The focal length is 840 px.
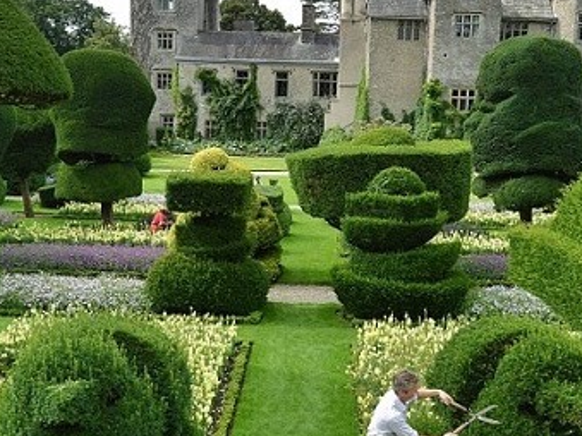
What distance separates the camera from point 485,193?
26.3 m

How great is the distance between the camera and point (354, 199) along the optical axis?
52.1ft

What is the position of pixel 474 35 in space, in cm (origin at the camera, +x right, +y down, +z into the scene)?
(951, -945, 4385)

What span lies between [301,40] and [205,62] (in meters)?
6.42

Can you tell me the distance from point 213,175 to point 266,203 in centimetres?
509

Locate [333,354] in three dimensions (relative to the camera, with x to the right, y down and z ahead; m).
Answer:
(0.72, 2.28, 14.02)

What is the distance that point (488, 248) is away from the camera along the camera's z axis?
22.0 m

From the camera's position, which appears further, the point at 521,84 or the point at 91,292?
the point at 521,84

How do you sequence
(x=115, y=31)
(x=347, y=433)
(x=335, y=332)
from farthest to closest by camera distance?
1. (x=115, y=31)
2. (x=335, y=332)
3. (x=347, y=433)

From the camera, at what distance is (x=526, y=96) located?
78.1ft

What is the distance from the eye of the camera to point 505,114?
78.5 feet

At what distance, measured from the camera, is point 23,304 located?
16.4 metres

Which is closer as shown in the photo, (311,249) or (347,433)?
(347,433)

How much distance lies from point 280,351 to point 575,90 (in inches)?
569

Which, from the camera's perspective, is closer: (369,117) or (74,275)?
(74,275)

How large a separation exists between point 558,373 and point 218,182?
992 cm

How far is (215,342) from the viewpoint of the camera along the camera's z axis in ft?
44.0

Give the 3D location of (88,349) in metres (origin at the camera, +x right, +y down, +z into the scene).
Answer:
(-1.40, 0.91, 5.84)

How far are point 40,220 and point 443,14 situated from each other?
84.3 feet

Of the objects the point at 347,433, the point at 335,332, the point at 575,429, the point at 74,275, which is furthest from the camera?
the point at 74,275

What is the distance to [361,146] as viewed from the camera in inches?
781

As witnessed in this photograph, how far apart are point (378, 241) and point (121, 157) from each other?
10.7 m

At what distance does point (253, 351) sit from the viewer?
14063mm
